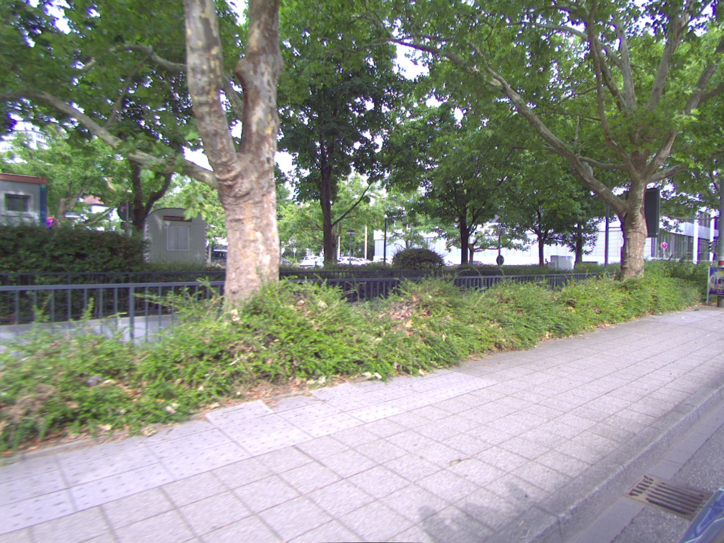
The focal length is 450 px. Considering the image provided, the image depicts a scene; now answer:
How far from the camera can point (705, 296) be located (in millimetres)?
14770

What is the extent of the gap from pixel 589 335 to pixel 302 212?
2269 centimetres

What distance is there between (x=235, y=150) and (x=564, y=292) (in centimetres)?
757

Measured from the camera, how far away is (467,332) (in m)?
6.08

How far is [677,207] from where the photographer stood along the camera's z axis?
111ft

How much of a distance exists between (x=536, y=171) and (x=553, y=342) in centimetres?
1698

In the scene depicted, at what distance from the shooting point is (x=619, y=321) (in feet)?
31.8

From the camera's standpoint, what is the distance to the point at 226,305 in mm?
4689

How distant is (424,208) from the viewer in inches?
967

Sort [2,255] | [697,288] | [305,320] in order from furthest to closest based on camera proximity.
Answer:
[697,288]
[2,255]
[305,320]

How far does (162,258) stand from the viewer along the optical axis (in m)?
11.3

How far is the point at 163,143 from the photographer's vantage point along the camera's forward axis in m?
5.00

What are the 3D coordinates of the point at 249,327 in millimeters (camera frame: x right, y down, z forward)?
(-1102, 532, 4432)

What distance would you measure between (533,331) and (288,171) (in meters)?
16.5

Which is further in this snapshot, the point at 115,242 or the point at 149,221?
the point at 149,221

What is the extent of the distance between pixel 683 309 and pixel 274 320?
1251cm

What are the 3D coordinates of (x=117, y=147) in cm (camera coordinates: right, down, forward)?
(-266, -130, 494)

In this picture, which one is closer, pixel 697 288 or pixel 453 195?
pixel 697 288

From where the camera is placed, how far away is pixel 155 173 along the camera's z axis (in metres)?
5.00

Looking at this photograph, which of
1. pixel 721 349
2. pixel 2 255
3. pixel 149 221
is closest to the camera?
pixel 721 349

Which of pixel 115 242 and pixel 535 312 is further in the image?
pixel 115 242

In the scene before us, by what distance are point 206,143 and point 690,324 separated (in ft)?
33.8

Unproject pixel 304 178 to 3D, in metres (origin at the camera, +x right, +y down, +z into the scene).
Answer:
(-2.81, -4.39, 22.11)
